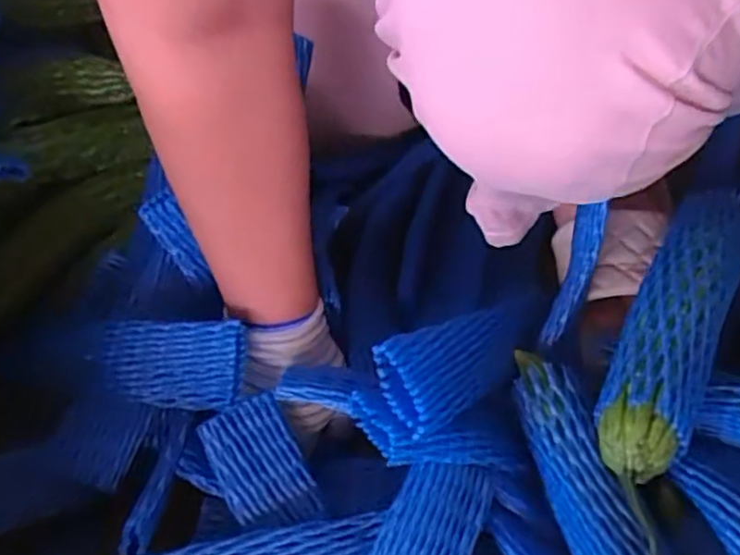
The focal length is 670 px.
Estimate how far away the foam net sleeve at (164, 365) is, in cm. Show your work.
Edges: (99, 360), (244, 358)
True span ~ 9.0 cm
Span in pixels = sqrt((244 - 99)**2 + (360 - 358)**2) = 145 px
Depth = focal length * true span / span in pixels = 670 * 9.0 / 145 = 41.6 cm
